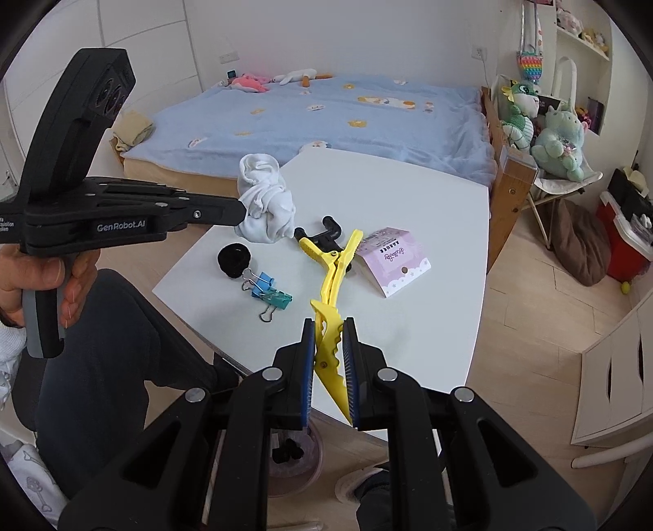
Prompt: Say the depth of the pink box located at (x=392, y=259). Measure in millimetres. A rough figure will do. Return JSON.
Response: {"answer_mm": 240}

Prompt: For this photo, is the black scrunchie located at (x=233, y=260) or the yellow hair clip located at (x=331, y=282) closer to the camera? Return JSON.
Response: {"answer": "yellow hair clip"}

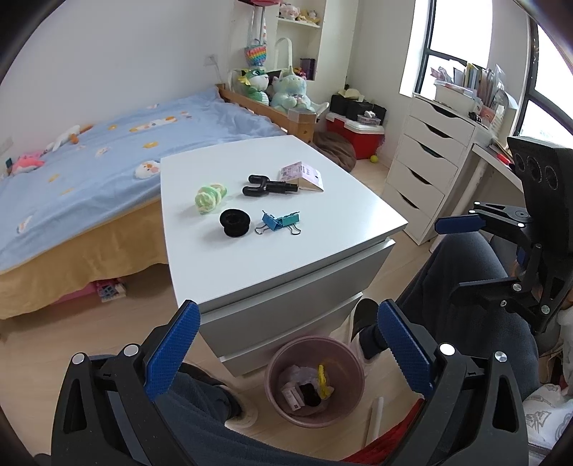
Prompt: Say the depth of the pink card located at (x=303, y=176). Measure in millimetres. A rough figure will do. Return JSON.
Response: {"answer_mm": 342}

Prompt: For this photo, is the yellow hair clip located at (x=323, y=381) or the green scrunchie located at (x=208, y=195) closer to the camera? Return JSON.
Response: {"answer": "green scrunchie"}

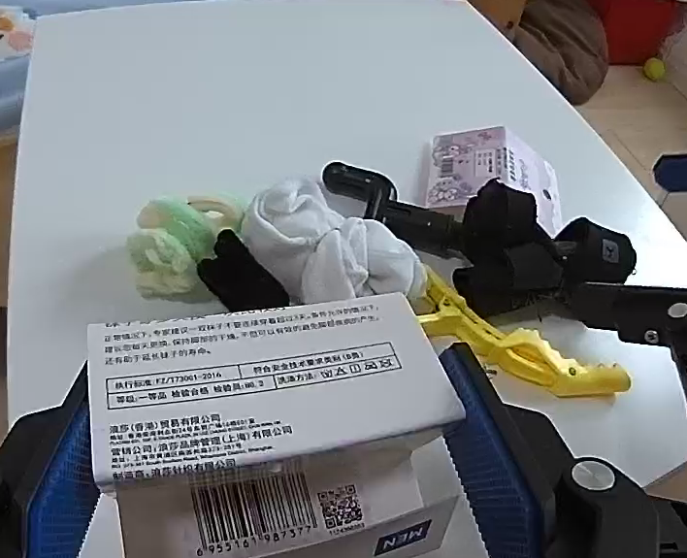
Prompt: Say the depth of pixel (x=371, y=141). Measure in millimetres. A rough figure will do. Return JSON.
Response: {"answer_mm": 313}

Prompt: For this photo, is pixel (x=643, y=148) or pixel (x=179, y=473) closer to the camera? Return JSON.
Response: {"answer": "pixel (x=179, y=473)"}

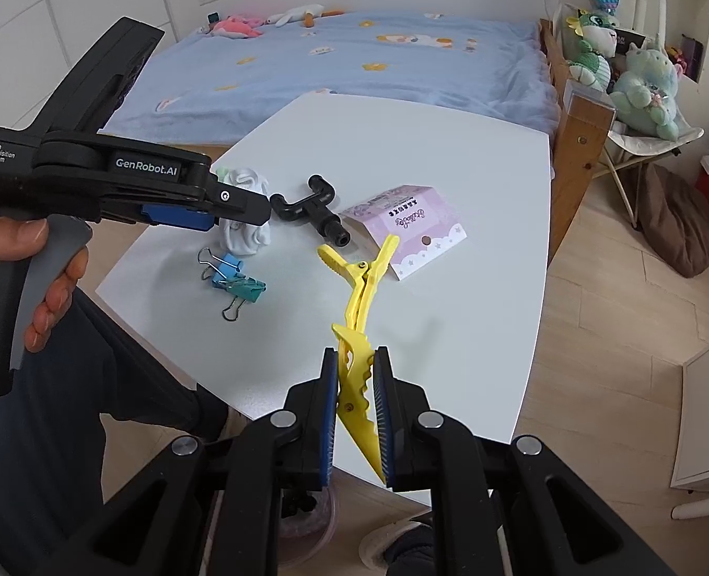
Prompt: Say the depth of pixel (x=391, y=544). Measure in millimetres. A rough figure will do. Return JSON.
Response: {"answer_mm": 398}

Prompt: For this photo, is the yellow hair clip located at (x=360, y=295) or pixel (x=596, y=179) closer to the camera? Return JSON.
Response: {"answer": "yellow hair clip located at (x=360, y=295)"}

